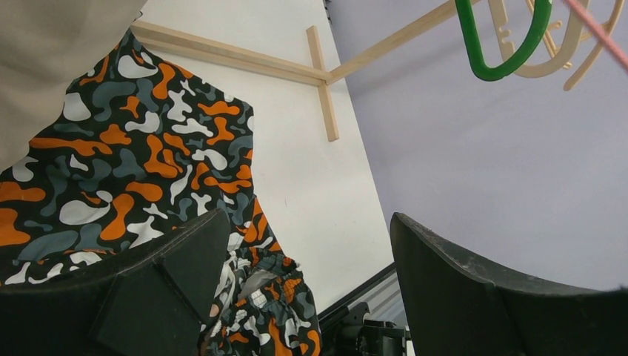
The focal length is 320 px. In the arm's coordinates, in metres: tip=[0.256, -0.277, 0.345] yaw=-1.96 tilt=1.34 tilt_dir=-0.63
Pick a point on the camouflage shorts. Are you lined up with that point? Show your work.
Camouflage shorts: pixel (138, 162)
Spot straight below the gripper: (113, 265)
Error right in the picture: about -0.003 m
Error up in the picture: about 0.123 m
Picture right, in the arm's axes = (cos(yaw), sin(yaw)) = (cos(-1.96), sin(-1.96)) = (-0.379, -0.925)
Picture up, in the arm's axes = (-sin(yaw), cos(yaw)) = (0.925, -0.379)
Move = error right * picture right + error up * picture up = -0.003 * (-0.379, -0.925) + 0.123 * (0.925, -0.379) = (0.115, -0.044) m
Goal = tip + move = (0.256, -0.277) + (0.115, -0.044) = (0.371, -0.321) m
Distance to move = sqrt(0.115^2 + (-0.044)^2) = 0.123 m
Lined up (within 0.02 m)? 0.123 >= 0.02, so no
